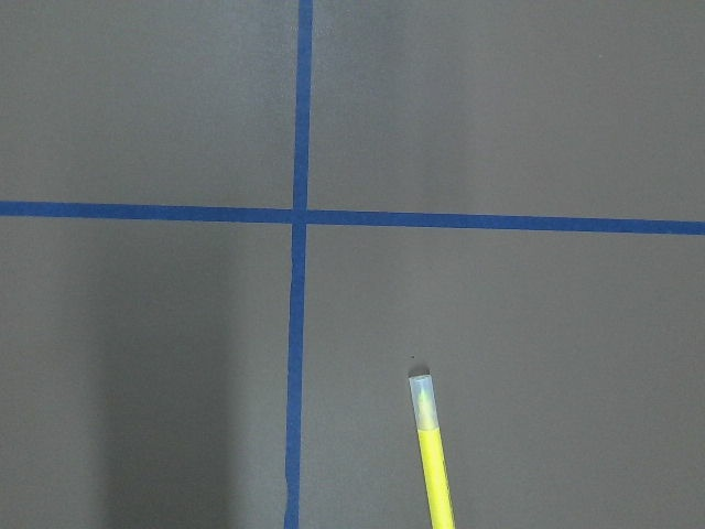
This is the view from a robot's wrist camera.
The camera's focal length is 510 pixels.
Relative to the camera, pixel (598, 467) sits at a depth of 15 inches.
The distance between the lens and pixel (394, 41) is 15 inches.
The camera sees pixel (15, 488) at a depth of 13 inches.
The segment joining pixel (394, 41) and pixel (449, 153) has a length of 4 inches.
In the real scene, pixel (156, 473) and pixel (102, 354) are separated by 4 inches, point to point.
